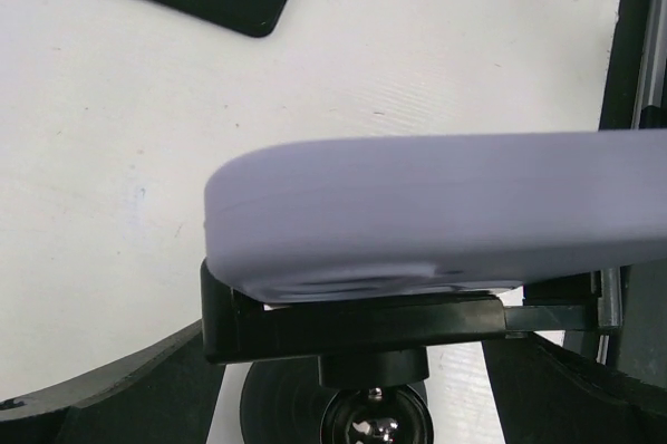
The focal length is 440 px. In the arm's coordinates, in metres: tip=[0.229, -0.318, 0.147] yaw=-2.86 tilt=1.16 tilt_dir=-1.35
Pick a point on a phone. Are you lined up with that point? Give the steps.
Phone: at (251, 17)
Spot straight below the gripper: (354, 322)
Gap right in the picture ~ -0.063 m
Gap up in the picture ~ 0.243 m
Picture right, in the arm's axes = (cos(yaw), sin(yaw)) = (cos(-2.86), sin(-2.86)) = (-0.961, -0.278)
Picture up, in the arm's axes = (-sin(yaw), cos(yaw)) = (0.278, -0.961)
Move = gap right * picture right + gap up * picture up = -0.063 * (-0.961, -0.278) + 0.243 * (0.278, -0.961) = (0.128, -0.216) m
Target = tip + move = (0.229, -0.318) + (0.128, -0.216) = (0.357, -0.534) m
Length of the move = sqrt(0.128**2 + (-0.216)**2) = 0.251 m
Lined up (within 0.02 m)? 0.251 >= 0.02, so no
